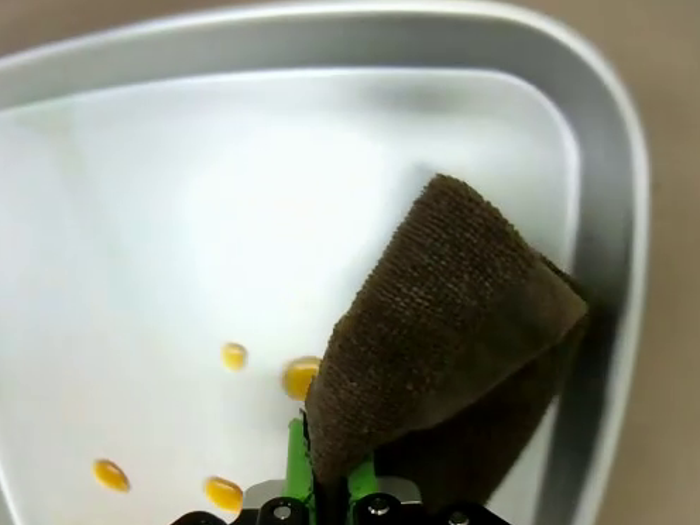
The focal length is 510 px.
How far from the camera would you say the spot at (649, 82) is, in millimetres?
155 mm
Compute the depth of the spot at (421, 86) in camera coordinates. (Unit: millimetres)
161 mm
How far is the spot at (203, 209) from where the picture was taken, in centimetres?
17.7 cm
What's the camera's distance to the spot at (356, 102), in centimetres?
16.4 cm
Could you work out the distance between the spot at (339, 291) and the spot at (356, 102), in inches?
2.5 in
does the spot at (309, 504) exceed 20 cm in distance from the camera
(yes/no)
No
